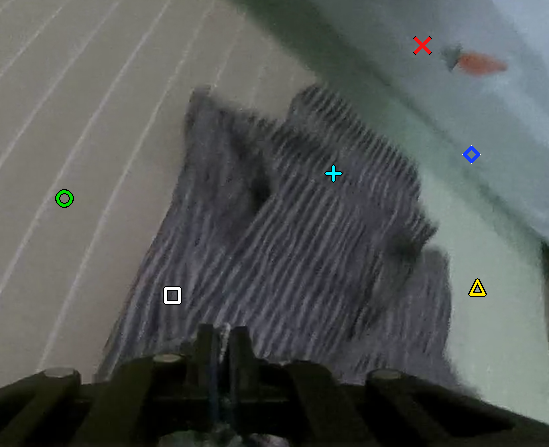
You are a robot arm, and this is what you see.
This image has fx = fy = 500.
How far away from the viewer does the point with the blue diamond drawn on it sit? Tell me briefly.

Looks like 62.0 centimeters.

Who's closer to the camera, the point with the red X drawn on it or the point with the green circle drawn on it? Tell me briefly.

Looks like the point with the green circle drawn on it.

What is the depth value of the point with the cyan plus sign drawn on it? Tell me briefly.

42.1 centimeters from the camera.

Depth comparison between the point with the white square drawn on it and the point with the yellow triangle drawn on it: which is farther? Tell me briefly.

It's the point with the yellow triangle drawn on it.

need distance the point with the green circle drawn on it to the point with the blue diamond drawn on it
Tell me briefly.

Roughly 52.0 centimeters in a straight line.

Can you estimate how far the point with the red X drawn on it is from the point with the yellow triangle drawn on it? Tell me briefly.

approx 30.3 centimeters

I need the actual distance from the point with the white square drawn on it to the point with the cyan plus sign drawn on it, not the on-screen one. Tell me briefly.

~18.5 centimeters

